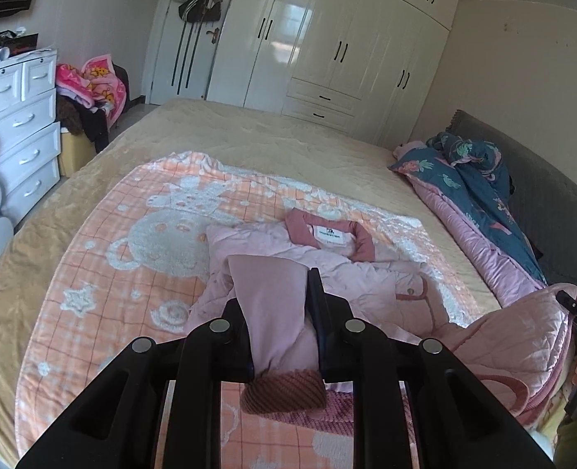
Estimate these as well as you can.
Along the viewing direction, how far away is the spot at pixel (120, 265)? Use cm. Answer: 38.2 cm.
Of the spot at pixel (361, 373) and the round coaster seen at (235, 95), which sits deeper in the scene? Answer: Not found.
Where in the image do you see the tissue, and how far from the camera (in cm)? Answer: No tissue in view.
What's the depth of the spot at pixel (267, 4) in this frame? Use cm. Answer: 167.1 cm.
At which pixel can you see a pink quilted jacket, and how far away, in cm? Answer: (327, 266), 45.9 cm
Tell me the distance from the viewpoint to the peach blanket seen at (120, 217). Use cm. Answer: 46.0 cm.
